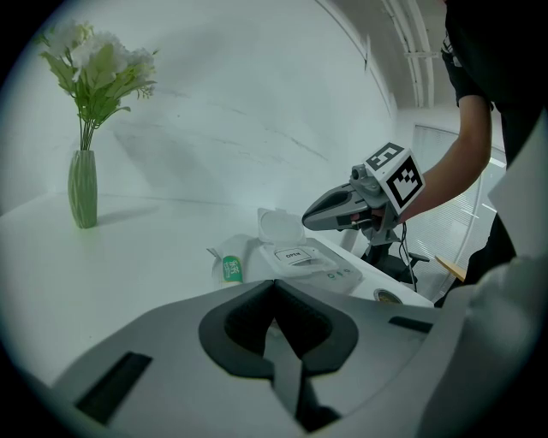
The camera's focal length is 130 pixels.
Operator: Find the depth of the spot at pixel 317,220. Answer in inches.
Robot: Estimated at 7.9 in.
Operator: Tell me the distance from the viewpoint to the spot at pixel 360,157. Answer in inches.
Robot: It's about 37.5 in away.
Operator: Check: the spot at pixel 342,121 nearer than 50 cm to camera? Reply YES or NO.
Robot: NO
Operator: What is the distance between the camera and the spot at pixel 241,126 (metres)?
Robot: That's 0.393 m.
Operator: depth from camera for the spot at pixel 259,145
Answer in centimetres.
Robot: Roughly 45.8 cm.
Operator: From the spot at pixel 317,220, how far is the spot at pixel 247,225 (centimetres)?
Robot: It's about 20.6 cm.
